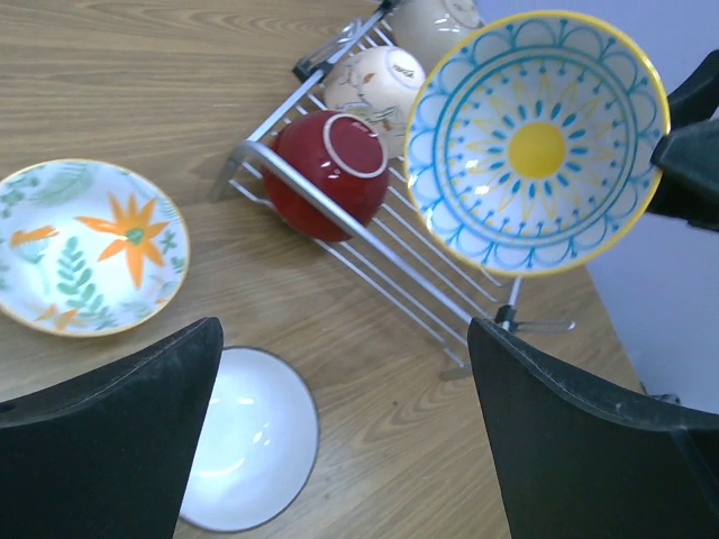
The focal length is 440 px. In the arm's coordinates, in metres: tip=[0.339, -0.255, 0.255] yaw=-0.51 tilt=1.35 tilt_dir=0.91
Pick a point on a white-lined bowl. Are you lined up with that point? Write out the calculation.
White-lined bowl: pixel (240, 450)
Going straight down, the gripper lands at: (186, 410)
Offset right in the image ~ 0.038 m
Offset up in the image ~ -0.028 m
Image right, in the arm's axes = (cos(yaw), sin(yaw)) = (cos(-0.51), sin(-0.51)) = (0.873, -0.488)
Image up, in the arm's axes = (-sin(yaw), cos(yaw)) = (0.488, 0.873)
Move = offset right * image right + offset up * image up = 0.038 * (0.873, -0.488) + (-0.028) * (0.488, 0.873) = (0.020, -0.043) m
Goal = tip + move = (0.339, -0.255) + (0.020, -0.043) = (0.359, -0.298) m
Distance to move = sqrt(0.020**2 + (-0.043)**2) = 0.047 m
Lined up (within 0.02 m)? 0.047 >= 0.02, so no
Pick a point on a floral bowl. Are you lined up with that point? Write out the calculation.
Floral bowl: pixel (90, 247)
Going straight down, the gripper lands at: (186, 410)
Offset right in the image ~ -0.088 m
Offset up in the image ~ 0.106 m
Image right, in the arm's axes = (cos(yaw), sin(yaw)) = (cos(-0.51), sin(-0.51)) = (0.873, -0.488)
Image up, in the arm's axes = (-sin(yaw), cos(yaw)) = (0.488, 0.873)
Move = offset right * image right + offset up * image up = -0.088 * (0.873, -0.488) + 0.106 * (0.488, 0.873) = (-0.025, 0.135) m
Goal = tip + move = (0.339, -0.255) + (-0.025, 0.135) = (0.314, -0.120) m
Distance to move = sqrt((-0.025)**2 + 0.135**2) = 0.137 m
Lined up (within 0.02 m)? 0.137 >= 0.02, so no
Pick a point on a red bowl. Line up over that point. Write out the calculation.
Red bowl: pixel (331, 174)
Going straight down, the gripper lands at: (186, 410)
Offset right in the image ~ 0.058 m
Offset up in the image ~ 0.167 m
Image right, in the arm's axes = (cos(yaw), sin(yaw)) = (cos(-0.51), sin(-0.51)) = (0.873, -0.488)
Image up, in the arm's axes = (-sin(yaw), cos(yaw)) = (0.488, 0.873)
Move = offset right * image right + offset up * image up = 0.058 * (0.873, -0.488) + 0.167 * (0.488, 0.873) = (0.132, 0.117) m
Goal = tip + move = (0.339, -0.255) + (0.132, 0.117) = (0.471, -0.138) m
Distance to move = sqrt(0.132**2 + 0.117**2) = 0.176 m
Lined up to begin with (within 0.02 m)? 0.176 >= 0.02, so no
